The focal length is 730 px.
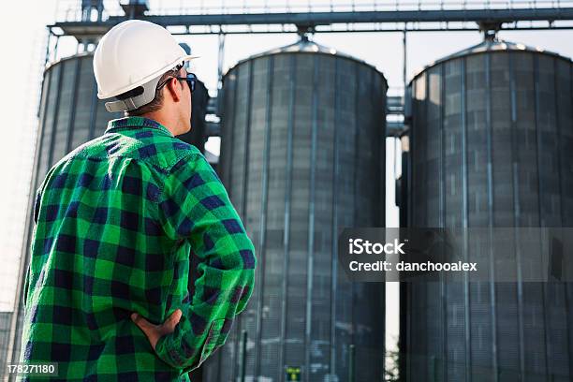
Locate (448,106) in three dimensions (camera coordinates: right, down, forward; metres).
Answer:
(6.61, -3.47, 29.70)

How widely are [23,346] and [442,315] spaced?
86.6 ft

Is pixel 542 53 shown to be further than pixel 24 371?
Yes

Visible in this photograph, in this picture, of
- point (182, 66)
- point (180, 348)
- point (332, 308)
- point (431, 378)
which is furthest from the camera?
point (332, 308)

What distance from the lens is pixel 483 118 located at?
94.0ft

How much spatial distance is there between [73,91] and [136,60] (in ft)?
102

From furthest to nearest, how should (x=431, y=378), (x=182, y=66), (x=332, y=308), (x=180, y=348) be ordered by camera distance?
(x=332, y=308) > (x=431, y=378) > (x=182, y=66) > (x=180, y=348)

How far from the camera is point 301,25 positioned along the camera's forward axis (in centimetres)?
3284

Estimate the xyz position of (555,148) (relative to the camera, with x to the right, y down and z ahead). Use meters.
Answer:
(10.50, -1.66, 28.31)

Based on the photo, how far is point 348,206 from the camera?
28.6 m

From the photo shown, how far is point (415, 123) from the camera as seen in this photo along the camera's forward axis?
3127 cm

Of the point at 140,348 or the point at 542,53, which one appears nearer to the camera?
the point at 140,348

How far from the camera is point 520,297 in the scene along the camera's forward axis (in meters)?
26.0

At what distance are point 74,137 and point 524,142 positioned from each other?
18.4 metres

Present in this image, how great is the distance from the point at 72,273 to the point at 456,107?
28.8 m

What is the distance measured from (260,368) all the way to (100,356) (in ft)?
81.6

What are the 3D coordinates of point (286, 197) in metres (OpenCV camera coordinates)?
(0.02, 0.24, 28.47)

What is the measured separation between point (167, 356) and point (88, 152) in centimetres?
61

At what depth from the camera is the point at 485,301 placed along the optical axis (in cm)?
2625

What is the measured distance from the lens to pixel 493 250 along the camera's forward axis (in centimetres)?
2636

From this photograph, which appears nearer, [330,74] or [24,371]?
[24,371]

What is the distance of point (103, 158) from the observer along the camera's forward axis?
1.92 m

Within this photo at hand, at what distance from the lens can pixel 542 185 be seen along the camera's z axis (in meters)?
27.6
